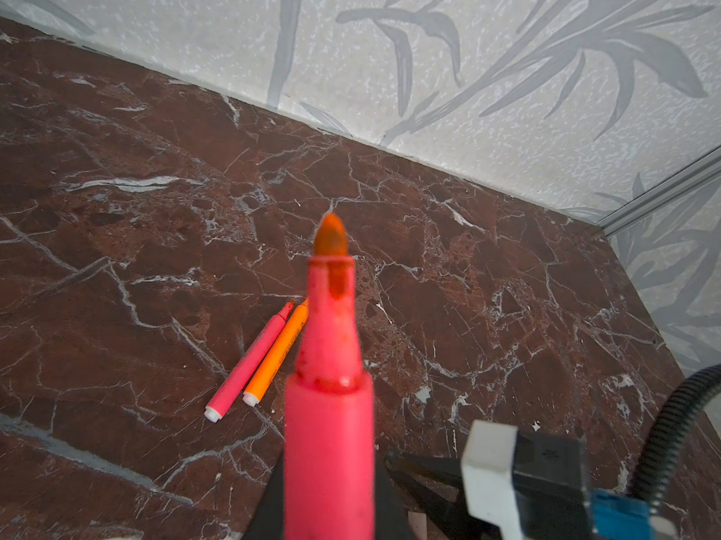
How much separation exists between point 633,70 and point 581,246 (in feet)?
0.947

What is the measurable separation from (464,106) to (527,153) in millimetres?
177

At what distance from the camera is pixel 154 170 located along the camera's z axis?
313 mm

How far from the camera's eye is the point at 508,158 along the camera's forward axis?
62.1 centimetres

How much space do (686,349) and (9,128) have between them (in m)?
1.085

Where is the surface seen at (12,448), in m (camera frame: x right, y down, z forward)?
(-0.228, 0.109, 0.176)

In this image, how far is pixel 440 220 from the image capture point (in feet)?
1.639

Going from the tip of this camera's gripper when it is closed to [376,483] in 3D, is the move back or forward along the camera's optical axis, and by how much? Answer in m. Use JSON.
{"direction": "back", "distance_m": 0.019}

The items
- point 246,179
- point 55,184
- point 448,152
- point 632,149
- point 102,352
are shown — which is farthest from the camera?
point 632,149

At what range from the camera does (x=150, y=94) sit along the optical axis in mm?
359

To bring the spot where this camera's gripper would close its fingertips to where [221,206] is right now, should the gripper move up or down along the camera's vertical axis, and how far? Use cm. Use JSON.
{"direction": "up", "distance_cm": 11.8}

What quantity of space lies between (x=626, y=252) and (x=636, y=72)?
1.318 feet

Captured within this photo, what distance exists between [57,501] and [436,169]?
60.0 centimetres

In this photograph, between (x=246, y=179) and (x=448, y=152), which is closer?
(x=246, y=179)

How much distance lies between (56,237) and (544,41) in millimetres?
637

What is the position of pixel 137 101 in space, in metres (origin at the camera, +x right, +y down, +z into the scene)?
(-0.276, -0.195, 0.347)

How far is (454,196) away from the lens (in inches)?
21.68

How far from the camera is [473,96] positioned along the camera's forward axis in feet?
1.684

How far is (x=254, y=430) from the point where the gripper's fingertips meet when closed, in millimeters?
188

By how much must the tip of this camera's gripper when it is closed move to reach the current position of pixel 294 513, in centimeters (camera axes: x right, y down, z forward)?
(0.0, -1.4, -4.5)

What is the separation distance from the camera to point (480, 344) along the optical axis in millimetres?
409

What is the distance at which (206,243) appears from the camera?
0.992ft

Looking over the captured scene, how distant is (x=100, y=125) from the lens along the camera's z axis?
0.309m

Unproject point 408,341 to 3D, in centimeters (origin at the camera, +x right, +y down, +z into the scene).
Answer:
(5.4, 7.8, 36.1)

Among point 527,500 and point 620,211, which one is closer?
point 527,500

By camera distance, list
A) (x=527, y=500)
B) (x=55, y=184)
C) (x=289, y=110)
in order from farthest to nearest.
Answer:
(x=289, y=110), (x=55, y=184), (x=527, y=500)
